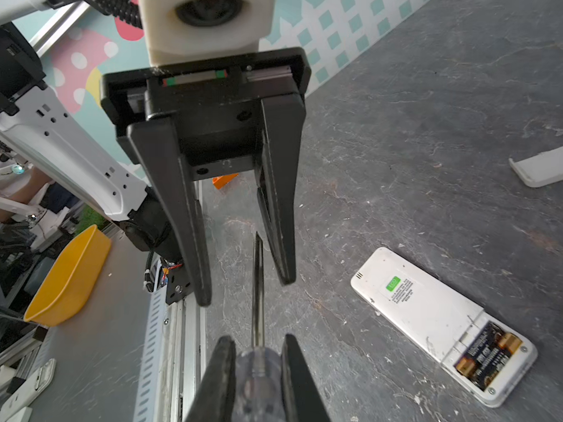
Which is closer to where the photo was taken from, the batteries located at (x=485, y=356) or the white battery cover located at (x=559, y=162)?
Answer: The batteries.
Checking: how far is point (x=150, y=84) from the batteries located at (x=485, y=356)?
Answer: 28.1 cm.
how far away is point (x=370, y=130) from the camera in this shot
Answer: 46.9 cm.
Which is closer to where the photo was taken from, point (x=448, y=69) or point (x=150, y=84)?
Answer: Point (x=150, y=84).
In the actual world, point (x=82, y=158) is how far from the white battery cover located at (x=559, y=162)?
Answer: 53.2 cm.
